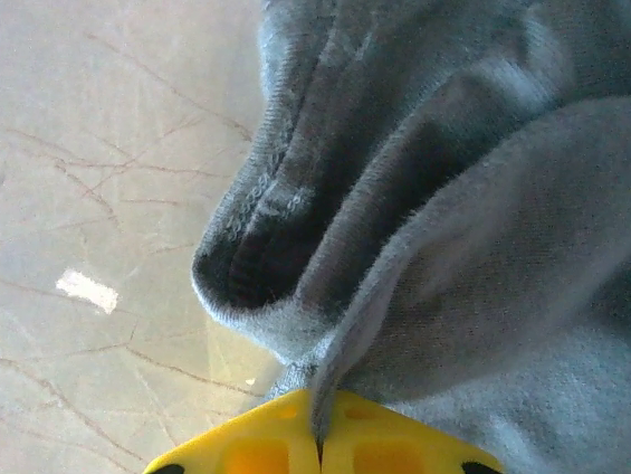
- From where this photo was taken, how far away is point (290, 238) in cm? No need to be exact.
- approx. 8 cm
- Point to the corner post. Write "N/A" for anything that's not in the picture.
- N/A
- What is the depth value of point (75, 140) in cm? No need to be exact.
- approx. 8 cm
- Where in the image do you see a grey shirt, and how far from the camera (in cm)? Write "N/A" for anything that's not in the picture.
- (502, 237), 9 cm
